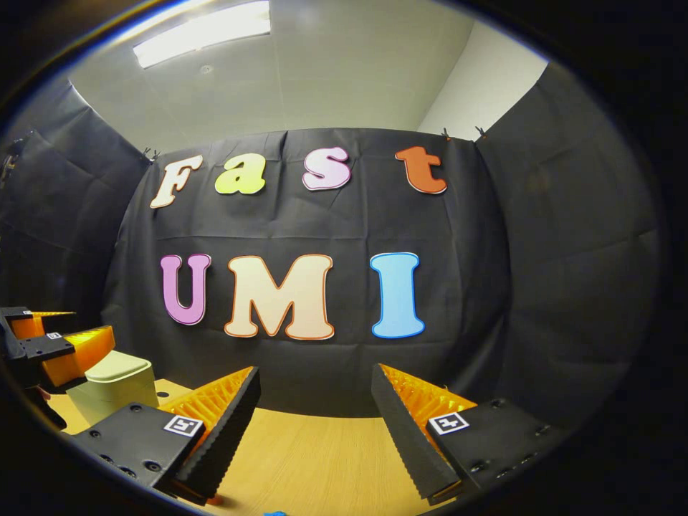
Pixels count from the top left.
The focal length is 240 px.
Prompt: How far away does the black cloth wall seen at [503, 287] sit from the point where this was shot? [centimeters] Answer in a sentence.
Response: Measured from the camera, the black cloth wall seen at [503, 287] is 70.5 cm away.

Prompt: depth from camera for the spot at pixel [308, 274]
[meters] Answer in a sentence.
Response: The distance between the lens and the spot at pixel [308, 274] is 0.723 m.

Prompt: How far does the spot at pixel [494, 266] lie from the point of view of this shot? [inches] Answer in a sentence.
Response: In this image, the depth of the spot at pixel [494, 266] is roughly 28.7 in.

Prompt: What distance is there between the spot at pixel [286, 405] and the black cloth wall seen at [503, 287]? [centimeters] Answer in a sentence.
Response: As the crow flies, the spot at pixel [286, 405] to the black cloth wall seen at [503, 287] is 90.8 cm.

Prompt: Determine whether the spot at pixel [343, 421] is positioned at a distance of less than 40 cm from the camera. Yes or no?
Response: No.

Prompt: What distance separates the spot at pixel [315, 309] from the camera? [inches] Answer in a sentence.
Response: In this image, the depth of the spot at pixel [315, 309] is roughly 27.0 in.

